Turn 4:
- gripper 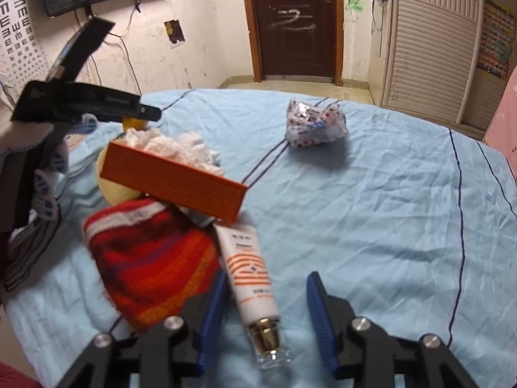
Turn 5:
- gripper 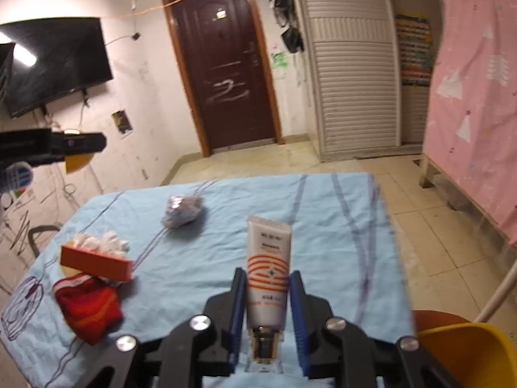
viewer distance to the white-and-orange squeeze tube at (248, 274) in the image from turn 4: 4.5 inches
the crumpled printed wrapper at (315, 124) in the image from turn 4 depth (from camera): 7.3 inches
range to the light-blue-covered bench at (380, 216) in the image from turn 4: 6.1 inches
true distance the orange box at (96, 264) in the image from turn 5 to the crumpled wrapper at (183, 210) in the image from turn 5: 4.9 inches
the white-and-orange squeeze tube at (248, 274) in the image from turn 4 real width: 0.7 inches
